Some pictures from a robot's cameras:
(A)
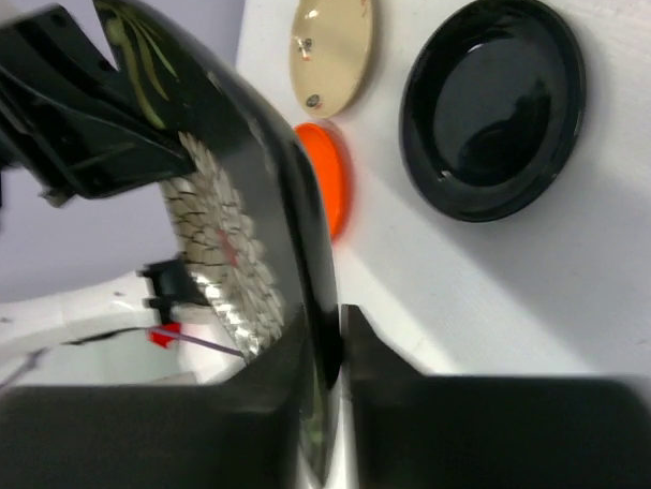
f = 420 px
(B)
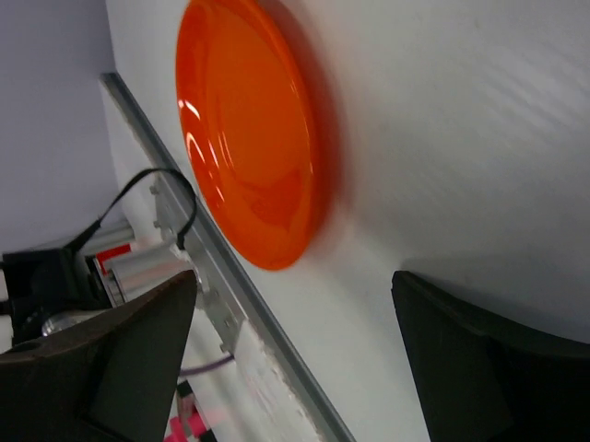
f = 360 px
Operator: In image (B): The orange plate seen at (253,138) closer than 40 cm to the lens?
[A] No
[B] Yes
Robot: [B]
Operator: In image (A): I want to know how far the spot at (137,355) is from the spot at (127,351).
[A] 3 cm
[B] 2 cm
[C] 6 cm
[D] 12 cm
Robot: [A]
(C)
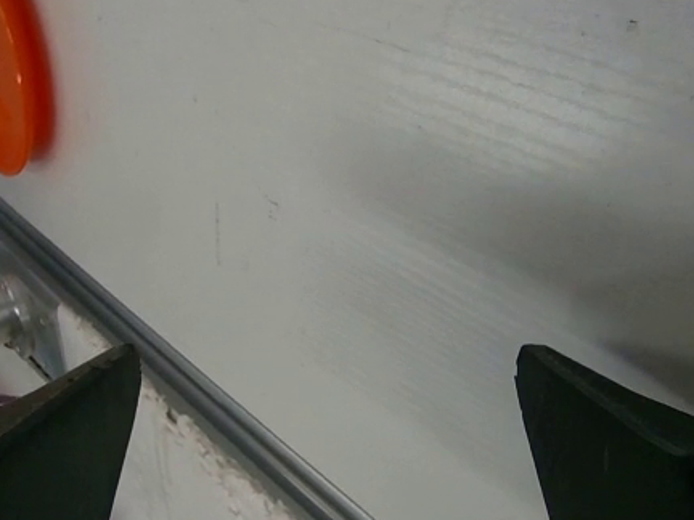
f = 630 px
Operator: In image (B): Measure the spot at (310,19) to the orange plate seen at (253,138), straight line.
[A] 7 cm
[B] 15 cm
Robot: [A]
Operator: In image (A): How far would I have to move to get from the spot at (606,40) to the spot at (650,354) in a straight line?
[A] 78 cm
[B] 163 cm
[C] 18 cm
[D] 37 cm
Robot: [C]
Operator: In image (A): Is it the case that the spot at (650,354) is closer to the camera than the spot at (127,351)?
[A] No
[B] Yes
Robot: [B]
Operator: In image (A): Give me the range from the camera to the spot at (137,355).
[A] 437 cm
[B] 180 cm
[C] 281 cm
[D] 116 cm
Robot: [D]
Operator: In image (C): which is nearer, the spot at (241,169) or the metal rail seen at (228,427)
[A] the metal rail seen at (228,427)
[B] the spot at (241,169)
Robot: [B]
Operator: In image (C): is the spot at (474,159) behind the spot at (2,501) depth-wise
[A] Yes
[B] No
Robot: [A]
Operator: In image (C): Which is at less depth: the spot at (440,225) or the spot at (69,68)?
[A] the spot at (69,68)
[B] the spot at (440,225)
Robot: [B]
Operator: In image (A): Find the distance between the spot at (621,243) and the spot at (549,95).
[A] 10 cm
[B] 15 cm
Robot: [A]
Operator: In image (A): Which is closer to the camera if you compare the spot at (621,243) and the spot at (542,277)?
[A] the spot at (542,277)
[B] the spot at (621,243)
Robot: [B]
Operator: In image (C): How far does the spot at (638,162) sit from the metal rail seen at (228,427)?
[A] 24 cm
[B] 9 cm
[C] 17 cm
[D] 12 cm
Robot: [A]
